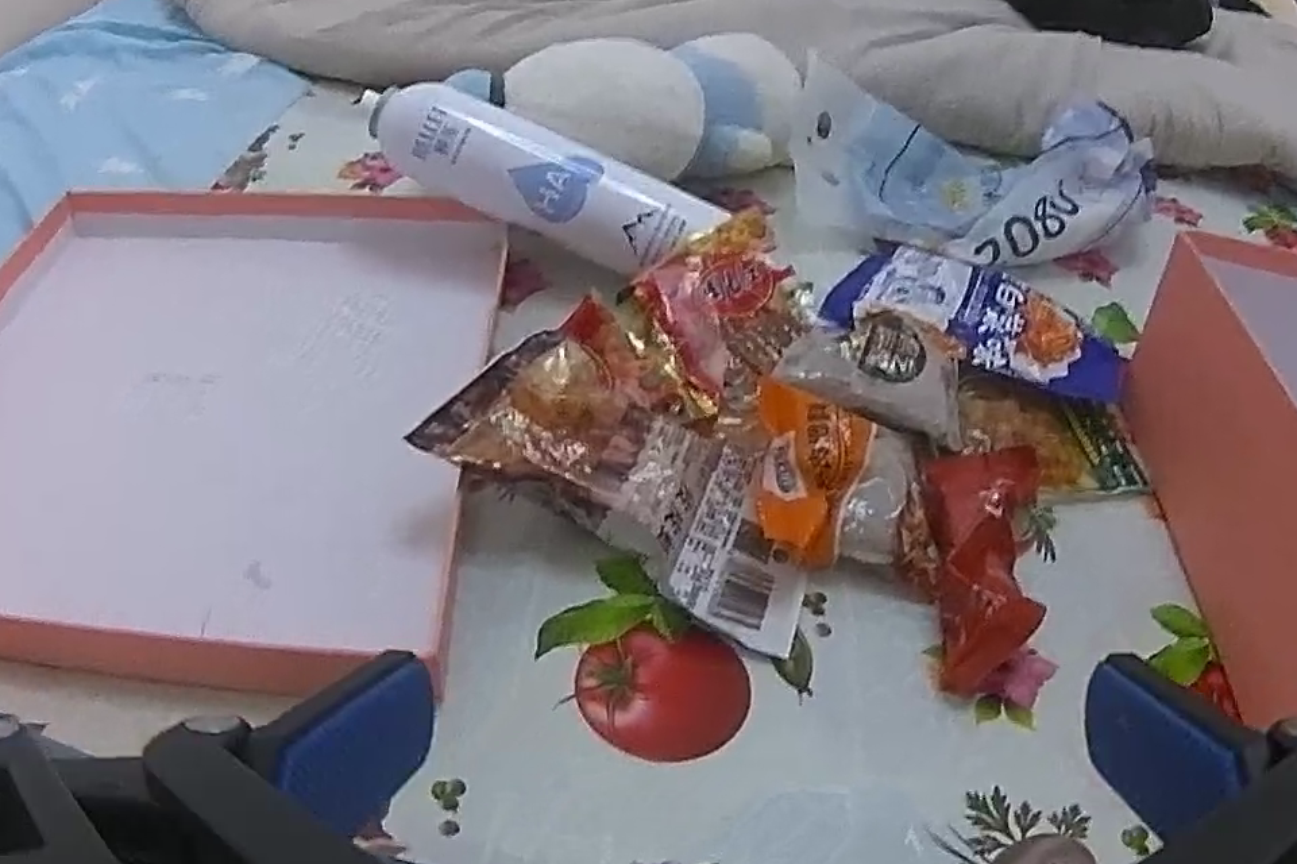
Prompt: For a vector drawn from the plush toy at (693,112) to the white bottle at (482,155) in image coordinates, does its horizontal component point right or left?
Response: left

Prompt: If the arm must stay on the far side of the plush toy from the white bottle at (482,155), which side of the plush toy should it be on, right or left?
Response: right

